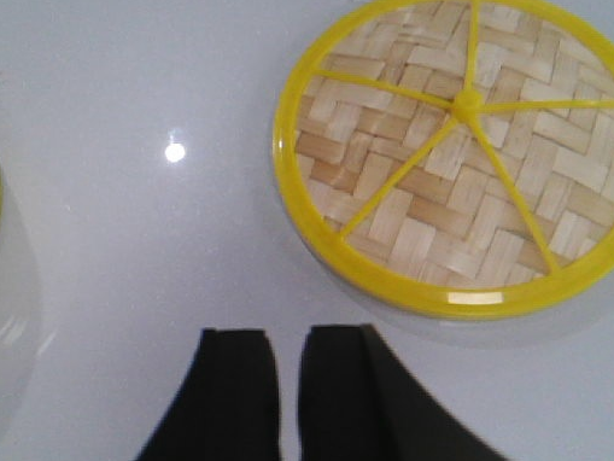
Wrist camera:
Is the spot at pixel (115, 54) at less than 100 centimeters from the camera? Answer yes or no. Yes.
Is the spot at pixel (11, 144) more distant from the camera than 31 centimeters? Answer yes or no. Yes.
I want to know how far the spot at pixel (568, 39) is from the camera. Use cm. 36.8 centimeters.
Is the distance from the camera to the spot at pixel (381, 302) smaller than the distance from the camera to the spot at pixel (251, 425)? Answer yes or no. No.
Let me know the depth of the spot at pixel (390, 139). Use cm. 33.9 centimeters.
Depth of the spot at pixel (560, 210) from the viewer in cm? 32.6 centimeters.
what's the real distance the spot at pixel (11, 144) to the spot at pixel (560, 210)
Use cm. 34.7 centimeters.
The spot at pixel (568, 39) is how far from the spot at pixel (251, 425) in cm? 35.7 centimeters.
